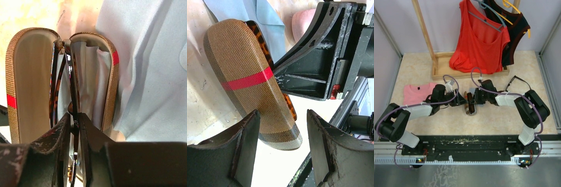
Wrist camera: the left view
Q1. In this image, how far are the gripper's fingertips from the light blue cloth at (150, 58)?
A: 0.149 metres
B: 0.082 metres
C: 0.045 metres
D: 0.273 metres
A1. B: 0.082 metres

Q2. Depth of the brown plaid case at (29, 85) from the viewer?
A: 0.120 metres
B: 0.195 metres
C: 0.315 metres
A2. A: 0.120 metres

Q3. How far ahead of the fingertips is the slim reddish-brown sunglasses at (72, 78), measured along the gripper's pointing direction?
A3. 0.007 metres

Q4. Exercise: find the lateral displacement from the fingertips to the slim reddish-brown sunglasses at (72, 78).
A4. 0.002 metres left

